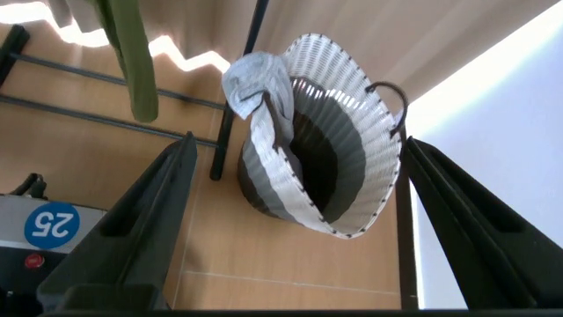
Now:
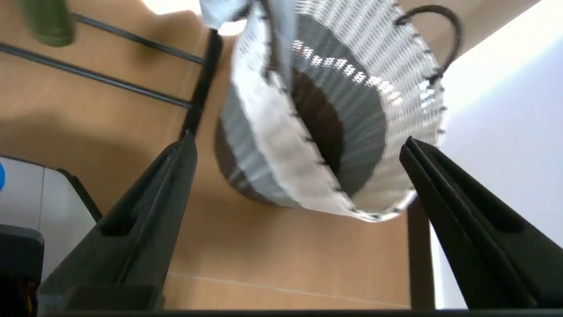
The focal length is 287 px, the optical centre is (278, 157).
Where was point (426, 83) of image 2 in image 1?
[388, 134]
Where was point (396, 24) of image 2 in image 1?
[366, 90]
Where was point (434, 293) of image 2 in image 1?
[416, 283]
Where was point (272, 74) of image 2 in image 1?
[278, 147]
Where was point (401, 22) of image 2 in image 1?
[369, 90]
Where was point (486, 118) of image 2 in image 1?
[453, 142]
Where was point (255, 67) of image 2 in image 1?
[267, 137]
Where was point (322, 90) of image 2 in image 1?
[319, 127]
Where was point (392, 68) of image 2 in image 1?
[366, 120]
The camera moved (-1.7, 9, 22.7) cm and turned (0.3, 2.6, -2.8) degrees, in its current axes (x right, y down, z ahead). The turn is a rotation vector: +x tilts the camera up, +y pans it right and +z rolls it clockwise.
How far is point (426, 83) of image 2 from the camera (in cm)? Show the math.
In image 1: (388, 134)
Lens distortion: small
With the camera's turn undone = (388, 134) rotated by (-0.3, -2.6, 2.8) degrees = (374, 141)
Disparity in y = 141 - 83 = 58 px
Pixels from centre = 141 - 157 = -16 px
Depth = (focal length × move down - pixels from centre × move ahead) / disparity = (287 × 9 - (-16) × 22.7) / 58 = (2583 - (-363.2)) / 58 = 2946.2 / 58 = 50.8 cm
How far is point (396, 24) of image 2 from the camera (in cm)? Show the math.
In image 1: (366, 90)
Lens distortion: small
With the camera's turn undone = (366, 90) rotated by (-0.3, -2.6, 2.8) degrees = (355, 96)
Disparity in y = 96 - 24 = 72 px
Pixels from centre = 96 - 157 = -61 px
Depth = (focal length × move down - pixels from centre × move ahead) / disparity = (287 × 9 - (-61) × 22.7) / 72 = (2583 - (-1384.7)) / 72 = 3967.7 / 72 = 55.1 cm
